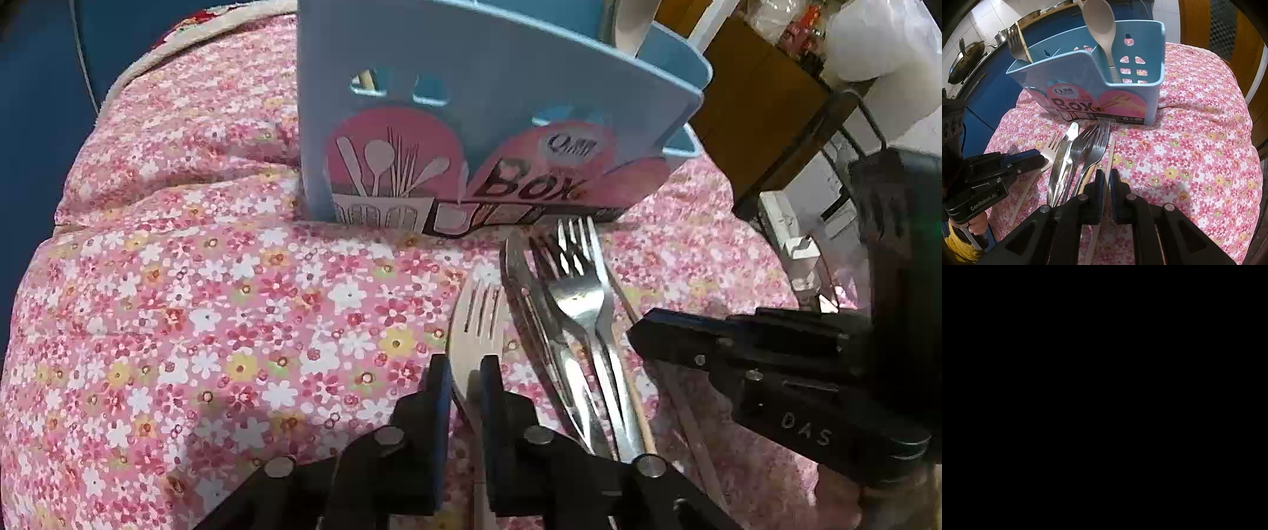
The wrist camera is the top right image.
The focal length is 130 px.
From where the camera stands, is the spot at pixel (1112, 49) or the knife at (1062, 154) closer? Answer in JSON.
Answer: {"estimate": "spot at pixel (1112, 49)"}
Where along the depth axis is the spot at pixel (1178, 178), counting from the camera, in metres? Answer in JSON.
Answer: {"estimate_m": 0.105}
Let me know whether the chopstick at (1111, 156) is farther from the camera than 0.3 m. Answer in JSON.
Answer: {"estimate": false}
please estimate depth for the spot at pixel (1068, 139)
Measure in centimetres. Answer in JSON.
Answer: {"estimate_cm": 15.7}
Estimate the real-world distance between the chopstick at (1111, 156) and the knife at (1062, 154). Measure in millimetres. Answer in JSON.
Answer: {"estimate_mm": 61}
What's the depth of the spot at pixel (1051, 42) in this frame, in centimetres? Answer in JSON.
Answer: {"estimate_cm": 11.6}
